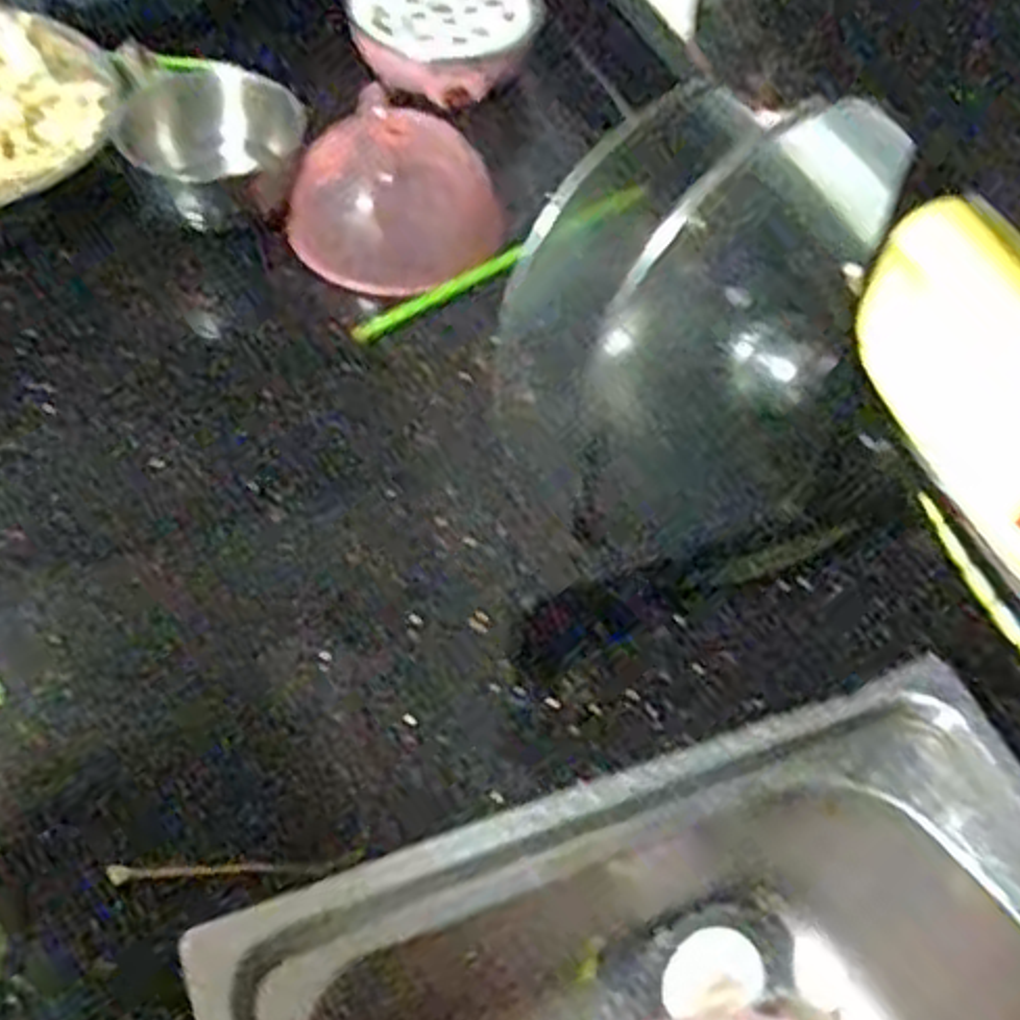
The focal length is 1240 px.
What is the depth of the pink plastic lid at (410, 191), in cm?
84.7
